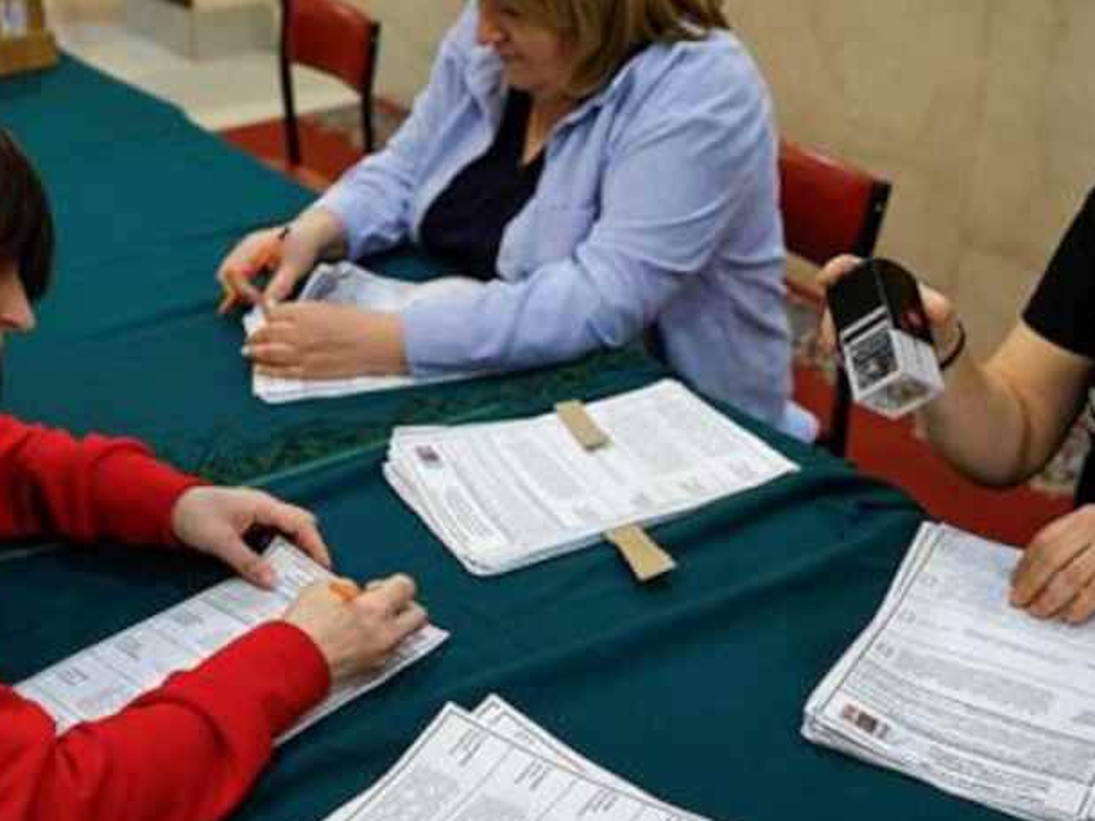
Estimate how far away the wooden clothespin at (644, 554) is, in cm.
116.0
